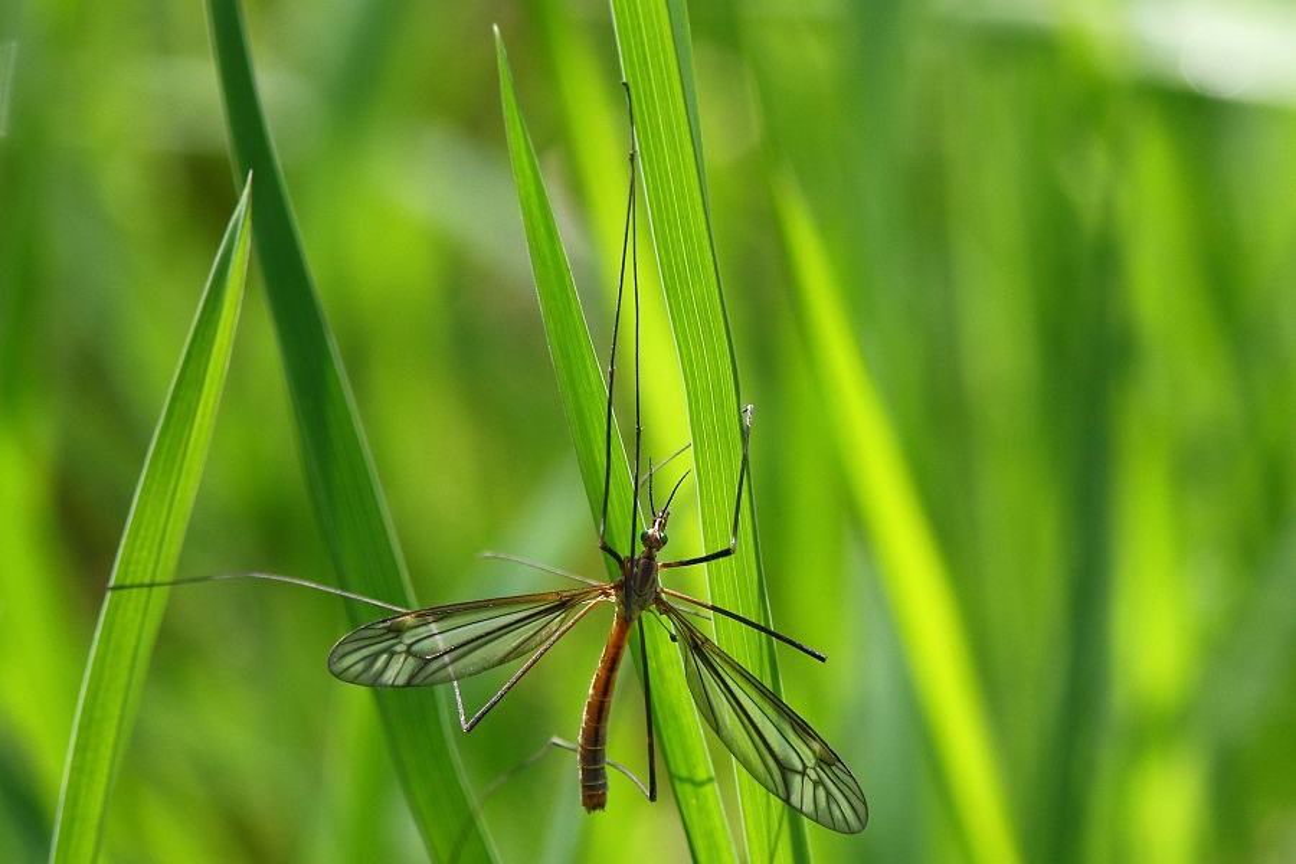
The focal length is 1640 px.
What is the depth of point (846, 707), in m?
0.134
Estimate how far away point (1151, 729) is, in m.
0.131
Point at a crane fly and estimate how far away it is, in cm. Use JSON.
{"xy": [628, 595], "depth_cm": 10.3}
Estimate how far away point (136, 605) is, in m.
0.090
